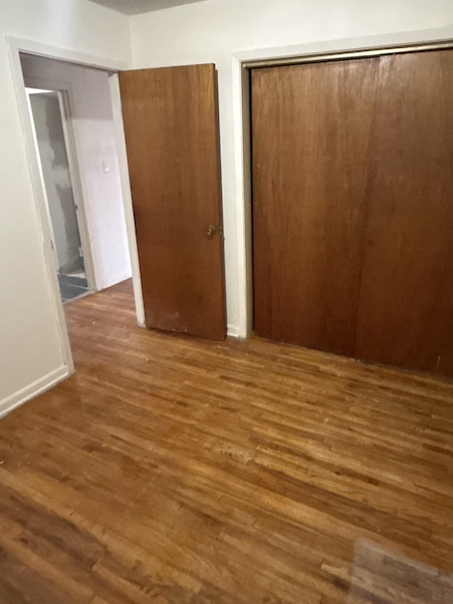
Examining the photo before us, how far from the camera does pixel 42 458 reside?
6.42ft

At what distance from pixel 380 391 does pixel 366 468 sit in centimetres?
60

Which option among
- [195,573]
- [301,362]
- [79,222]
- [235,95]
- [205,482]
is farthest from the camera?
[79,222]

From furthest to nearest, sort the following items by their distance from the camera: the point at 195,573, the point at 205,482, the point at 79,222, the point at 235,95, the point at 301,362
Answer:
the point at 79,222, the point at 301,362, the point at 235,95, the point at 205,482, the point at 195,573

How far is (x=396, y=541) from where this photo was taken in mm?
1420

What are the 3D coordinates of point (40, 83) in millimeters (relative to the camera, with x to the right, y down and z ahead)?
(-1636, -1956, 3071)

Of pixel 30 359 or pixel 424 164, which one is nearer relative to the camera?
pixel 424 164

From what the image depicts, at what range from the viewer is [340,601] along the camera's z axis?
1277mm

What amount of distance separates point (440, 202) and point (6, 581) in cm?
257

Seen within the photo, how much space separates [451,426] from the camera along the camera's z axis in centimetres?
190

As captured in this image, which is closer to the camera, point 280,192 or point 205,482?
point 205,482

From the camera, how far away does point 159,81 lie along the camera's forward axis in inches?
87.5

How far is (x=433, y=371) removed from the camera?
2.25 m

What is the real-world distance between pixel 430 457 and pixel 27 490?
6.25ft

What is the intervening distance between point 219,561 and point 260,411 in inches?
31.0

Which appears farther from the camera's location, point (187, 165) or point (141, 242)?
point (141, 242)

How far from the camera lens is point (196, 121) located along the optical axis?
7.27ft

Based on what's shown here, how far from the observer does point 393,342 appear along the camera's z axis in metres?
2.31

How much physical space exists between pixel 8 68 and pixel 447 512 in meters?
2.95

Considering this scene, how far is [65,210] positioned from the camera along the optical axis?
15.0 ft

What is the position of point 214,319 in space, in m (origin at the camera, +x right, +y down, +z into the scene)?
(-0.08, 0.12, 2.78)

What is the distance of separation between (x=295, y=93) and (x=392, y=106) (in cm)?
59

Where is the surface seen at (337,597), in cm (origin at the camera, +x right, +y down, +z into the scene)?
(39, 99, 129)
